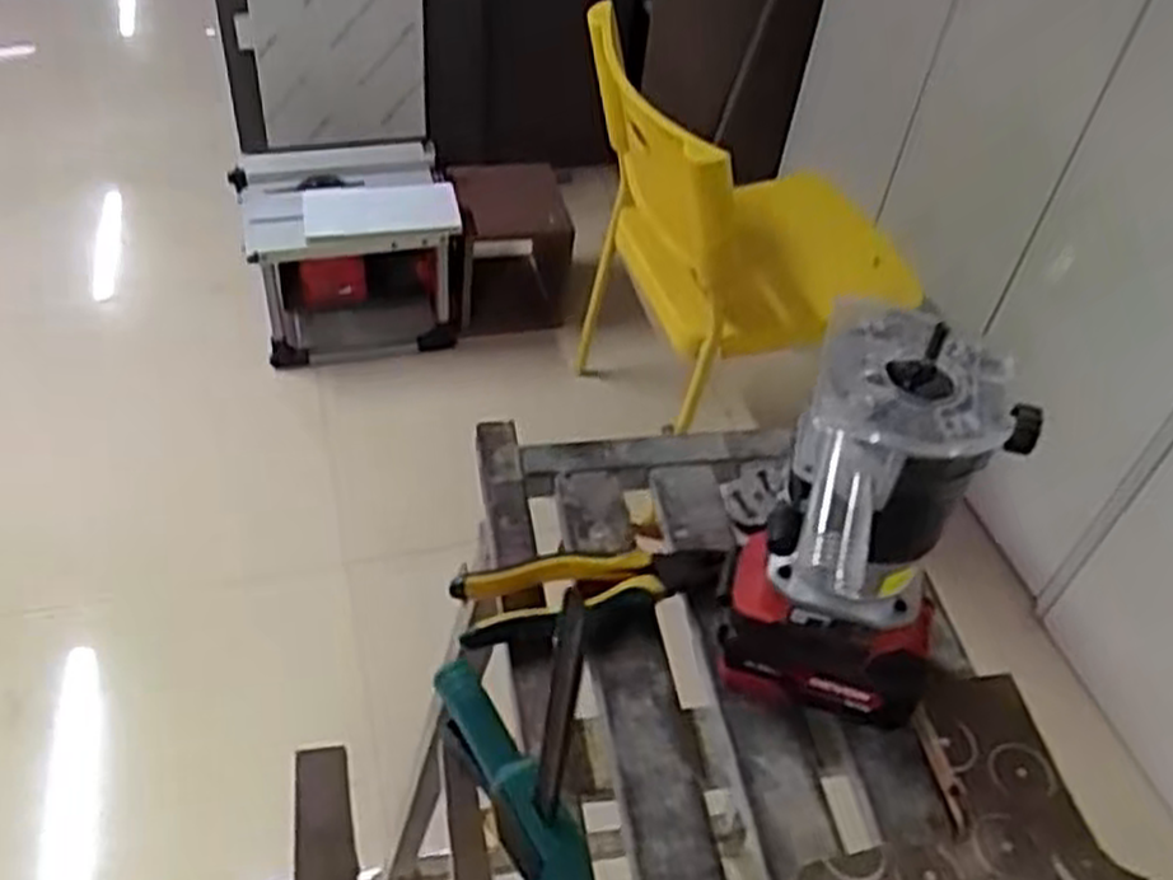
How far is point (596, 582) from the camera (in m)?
0.660
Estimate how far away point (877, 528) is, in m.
0.510
